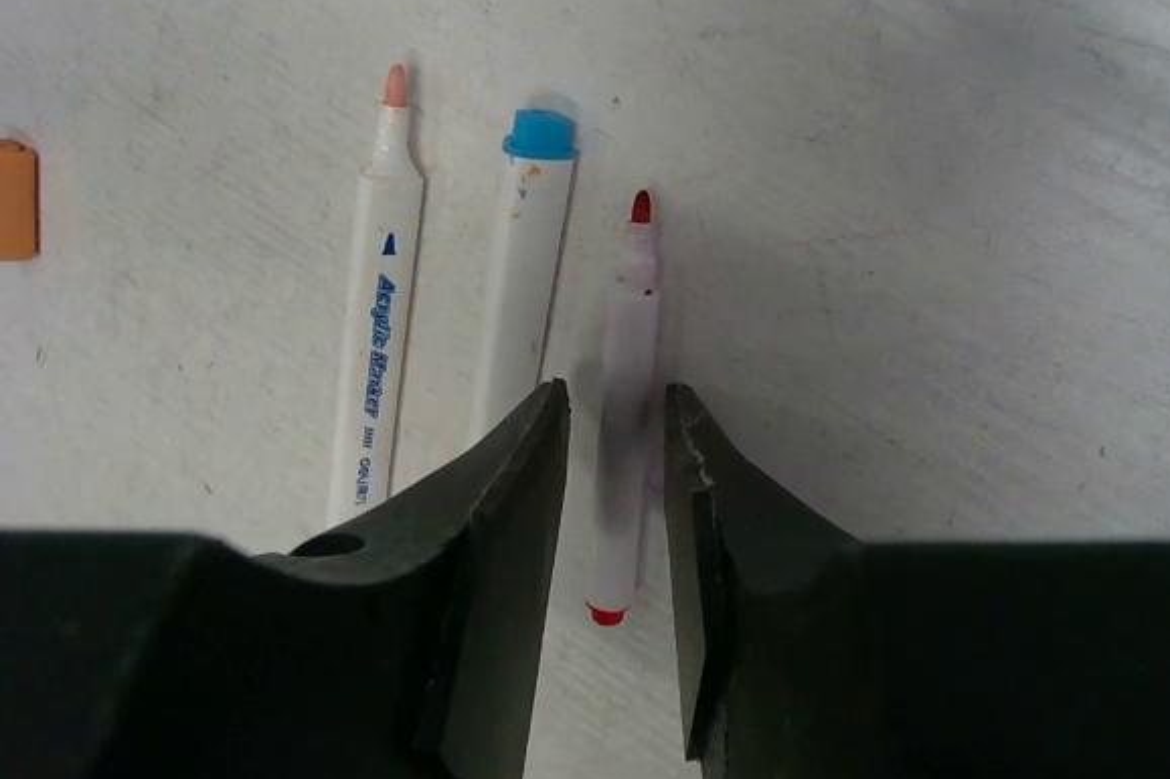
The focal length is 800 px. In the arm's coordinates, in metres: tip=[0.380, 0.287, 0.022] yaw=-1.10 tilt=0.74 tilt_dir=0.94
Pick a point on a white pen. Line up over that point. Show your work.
White pen: pixel (389, 201)
Spot straight below the gripper: (615, 402)
Offset right in the image ≈ -0.045 m
Offset up in the image ≈ 0.037 m
Image right, in the arm's axes = (cos(yaw), sin(yaw)) = (cos(-1.10), sin(-1.10)) = (0.454, -0.891)
Image up, in the arm's axes = (-sin(yaw), cos(yaw)) = (0.891, 0.454)
Move = offset right × image right + offset up × image up = -0.045 × (0.454, -0.891) + 0.037 × (0.891, 0.454) = (0.013, 0.057) m
Target = tip + move = (0.380, 0.287) + (0.013, 0.057) = (0.393, 0.344) m
Distance to move = √(0.013² + 0.057²) = 0.058 m
Lined up before moving (within 0.02 m)? 0.058 ≥ 0.02, so no
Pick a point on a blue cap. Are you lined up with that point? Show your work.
Blue cap: pixel (541, 136)
Spot straight below the gripper: (615, 402)
Offset right in the image ≈ -0.011 m
Offset up in the image ≈ 0.049 m
Image right, in the arm's axes = (cos(yaw), sin(yaw)) = (cos(-1.10), sin(-1.10)) = (0.454, -0.891)
Image up, in the arm's axes = (-sin(yaw), cos(yaw)) = (0.891, 0.454)
Move = offset right × image right + offset up × image up = -0.011 × (0.454, -0.891) + 0.049 × (0.891, 0.454) = (0.039, 0.032) m
Target = tip + move = (0.380, 0.287) + (0.039, 0.032) = (0.419, 0.319) m
Distance to move = √(0.039² + 0.032²) = 0.050 m
Lined up (within 0.02 m)? 0.050 ≥ 0.02, so no
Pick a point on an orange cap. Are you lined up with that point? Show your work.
Orange cap: pixel (21, 217)
Spot straight below the gripper: (615, 402)
Offset right in the image ≈ -0.169 m
Offset up in the image ≈ 0.028 m
Image right, in the arm's axes = (cos(yaw), sin(yaw)) = (cos(-1.10), sin(-1.10)) = (0.454, -0.891)
Image up, in the arm's axes = (-sin(yaw), cos(yaw)) = (0.891, 0.454)
Move = offset right × image right + offset up × image up = -0.169 × (0.454, -0.891) + 0.028 × (0.891, 0.454) = (-0.052, 0.163) m
Target = tip + move = (0.380, 0.287) + (-0.052, 0.163) = (0.328, 0.450) m
Distance to move = √((-0.052)² + 0.163²) = 0.171 m
Lined up (within 0.02 m)? 0.171 ≥ 0.02, so no
